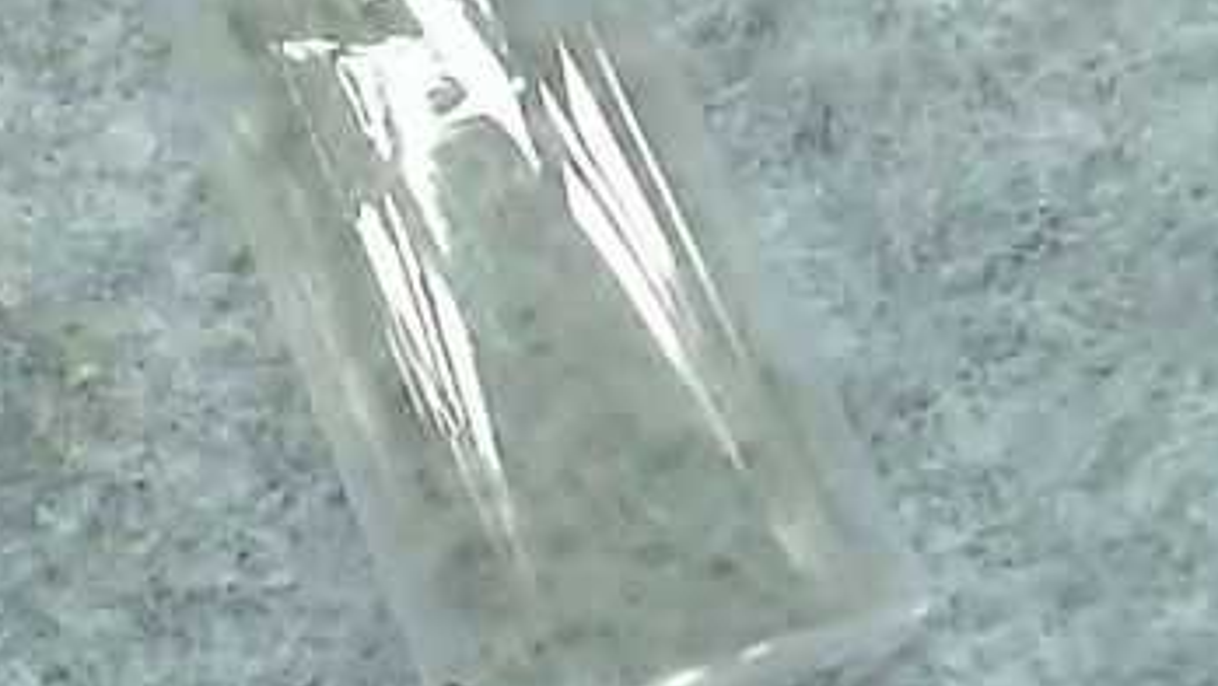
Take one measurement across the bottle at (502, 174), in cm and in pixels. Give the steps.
Real size ≈ 4.8 cm
Edge pixels: (266, 282), (687, 91)
Size in the image = sqrt((687 - 266)^2 + (282 - 91)^2) = 462 px
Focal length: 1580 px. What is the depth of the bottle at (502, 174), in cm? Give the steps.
Distance = focal length * real size / size in the image = 1580 * 4.8 / 462 = 16.4 cm
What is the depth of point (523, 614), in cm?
15.6
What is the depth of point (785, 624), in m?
0.154
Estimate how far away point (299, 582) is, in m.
0.159
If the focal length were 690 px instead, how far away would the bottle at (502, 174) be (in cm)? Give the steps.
Distance = focal length * real size / size in the image = 690 * 4.8 / 462 = 7.2 cm
